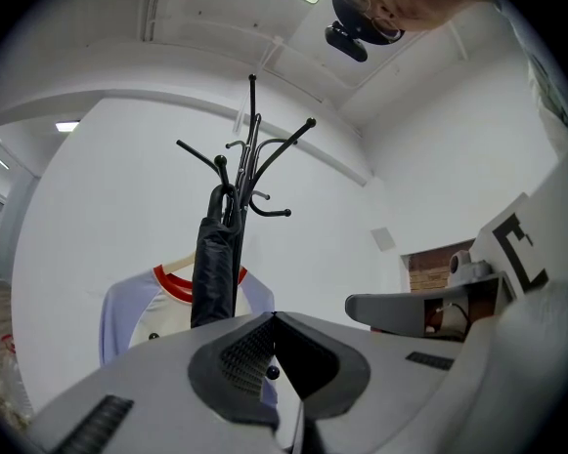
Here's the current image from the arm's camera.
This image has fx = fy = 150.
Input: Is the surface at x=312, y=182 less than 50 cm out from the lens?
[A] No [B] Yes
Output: A
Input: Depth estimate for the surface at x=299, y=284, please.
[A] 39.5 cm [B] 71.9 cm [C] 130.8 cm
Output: B
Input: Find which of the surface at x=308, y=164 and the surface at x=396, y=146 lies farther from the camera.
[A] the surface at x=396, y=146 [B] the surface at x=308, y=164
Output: A
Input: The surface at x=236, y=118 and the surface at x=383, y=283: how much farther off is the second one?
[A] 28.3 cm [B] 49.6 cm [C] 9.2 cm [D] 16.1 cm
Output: A
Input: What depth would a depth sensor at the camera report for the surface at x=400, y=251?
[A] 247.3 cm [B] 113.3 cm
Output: B
